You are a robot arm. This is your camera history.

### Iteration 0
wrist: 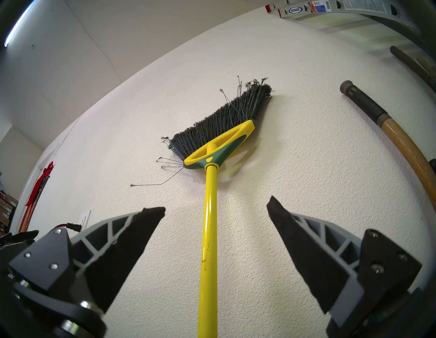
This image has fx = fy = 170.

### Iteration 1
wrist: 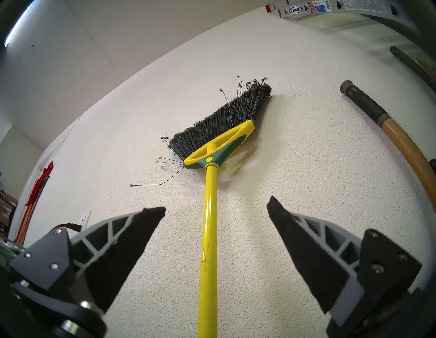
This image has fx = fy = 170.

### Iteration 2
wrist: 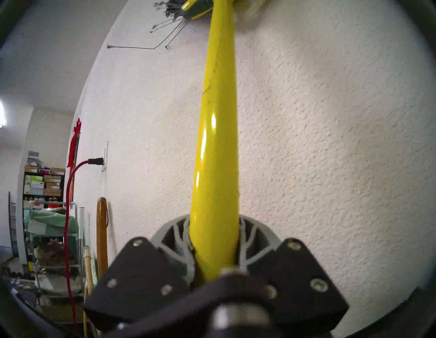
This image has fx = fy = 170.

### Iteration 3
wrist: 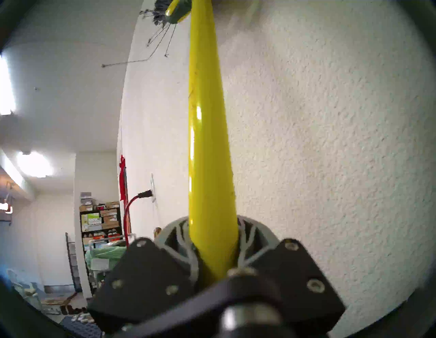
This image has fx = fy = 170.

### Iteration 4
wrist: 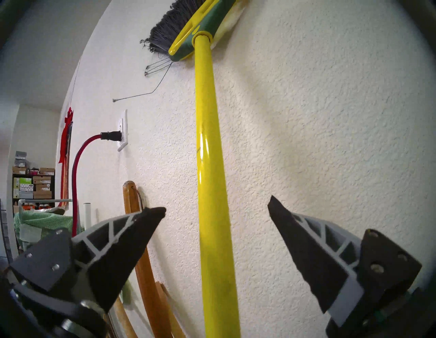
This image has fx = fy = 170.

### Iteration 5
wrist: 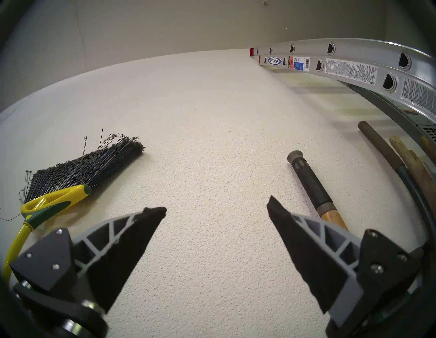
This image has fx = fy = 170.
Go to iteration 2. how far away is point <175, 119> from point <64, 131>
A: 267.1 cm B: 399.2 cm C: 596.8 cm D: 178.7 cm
B: 399.2 cm
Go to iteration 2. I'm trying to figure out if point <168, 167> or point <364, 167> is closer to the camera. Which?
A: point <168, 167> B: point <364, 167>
B: point <364, 167>
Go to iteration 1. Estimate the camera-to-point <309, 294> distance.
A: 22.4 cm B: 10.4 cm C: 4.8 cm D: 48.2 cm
A: 22.4 cm
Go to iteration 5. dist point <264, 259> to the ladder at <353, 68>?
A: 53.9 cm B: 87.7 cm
A: 53.9 cm
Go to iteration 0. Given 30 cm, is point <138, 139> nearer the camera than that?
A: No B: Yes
A: No
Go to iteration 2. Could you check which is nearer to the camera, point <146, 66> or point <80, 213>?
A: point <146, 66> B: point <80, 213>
A: point <146, 66>
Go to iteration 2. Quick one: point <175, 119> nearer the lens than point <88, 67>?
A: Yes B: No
A: Yes
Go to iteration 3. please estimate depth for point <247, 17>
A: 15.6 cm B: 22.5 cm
B: 22.5 cm
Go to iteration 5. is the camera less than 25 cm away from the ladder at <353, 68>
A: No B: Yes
A: No
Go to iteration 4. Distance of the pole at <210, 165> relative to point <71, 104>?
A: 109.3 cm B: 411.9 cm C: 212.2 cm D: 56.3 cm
C: 212.2 cm
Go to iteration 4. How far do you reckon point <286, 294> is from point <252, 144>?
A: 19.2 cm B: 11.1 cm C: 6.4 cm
A: 19.2 cm
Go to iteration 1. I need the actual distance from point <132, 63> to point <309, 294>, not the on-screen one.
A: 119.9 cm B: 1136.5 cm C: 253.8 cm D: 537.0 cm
C: 253.8 cm
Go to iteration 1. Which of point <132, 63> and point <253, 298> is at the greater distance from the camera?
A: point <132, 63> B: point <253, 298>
A: point <132, 63>
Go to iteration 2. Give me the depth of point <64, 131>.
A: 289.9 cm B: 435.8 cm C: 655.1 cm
A: 289.9 cm
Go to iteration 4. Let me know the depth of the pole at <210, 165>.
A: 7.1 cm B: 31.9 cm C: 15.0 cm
C: 15.0 cm
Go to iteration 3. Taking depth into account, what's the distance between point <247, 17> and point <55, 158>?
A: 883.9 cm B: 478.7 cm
B: 478.7 cm
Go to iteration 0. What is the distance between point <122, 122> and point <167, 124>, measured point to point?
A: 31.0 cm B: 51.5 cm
B: 51.5 cm
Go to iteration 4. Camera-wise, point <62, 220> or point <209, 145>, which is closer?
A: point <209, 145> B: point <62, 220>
A: point <209, 145>
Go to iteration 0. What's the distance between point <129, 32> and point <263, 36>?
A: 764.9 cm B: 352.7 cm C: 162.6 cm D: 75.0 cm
C: 162.6 cm
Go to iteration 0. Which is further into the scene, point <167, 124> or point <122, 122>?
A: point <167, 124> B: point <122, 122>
B: point <122, 122>
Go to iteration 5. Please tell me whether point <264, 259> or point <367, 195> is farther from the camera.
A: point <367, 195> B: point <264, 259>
A: point <367, 195>
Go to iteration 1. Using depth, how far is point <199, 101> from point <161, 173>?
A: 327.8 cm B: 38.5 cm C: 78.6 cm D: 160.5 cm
B: 38.5 cm
